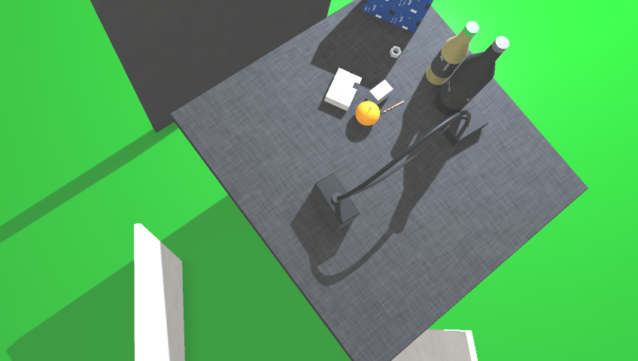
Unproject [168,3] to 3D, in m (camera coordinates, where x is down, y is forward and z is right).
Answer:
(-0.438, 1.279, -0.372)

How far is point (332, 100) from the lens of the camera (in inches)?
50.66

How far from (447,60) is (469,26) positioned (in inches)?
4.50

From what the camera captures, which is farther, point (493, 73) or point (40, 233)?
point (40, 233)

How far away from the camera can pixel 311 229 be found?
1218mm

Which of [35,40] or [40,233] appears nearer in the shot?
[40,233]

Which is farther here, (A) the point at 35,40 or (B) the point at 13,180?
(A) the point at 35,40

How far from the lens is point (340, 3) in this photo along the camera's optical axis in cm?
210.9

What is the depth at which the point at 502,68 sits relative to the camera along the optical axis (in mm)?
2127

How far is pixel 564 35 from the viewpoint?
2210mm

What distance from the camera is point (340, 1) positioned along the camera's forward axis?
6.927 feet

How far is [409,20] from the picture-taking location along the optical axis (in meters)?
1.356

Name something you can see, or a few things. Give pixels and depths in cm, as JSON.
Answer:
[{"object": "block", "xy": [379, 92], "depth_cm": 129.0}]

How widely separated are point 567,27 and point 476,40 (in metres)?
0.429

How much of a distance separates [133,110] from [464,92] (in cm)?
121.2

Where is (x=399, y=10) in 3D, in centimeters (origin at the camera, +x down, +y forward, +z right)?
(-43.7, 133.5, 20.9)

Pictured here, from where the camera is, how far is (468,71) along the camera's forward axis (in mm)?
1159

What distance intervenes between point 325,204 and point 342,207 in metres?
0.043
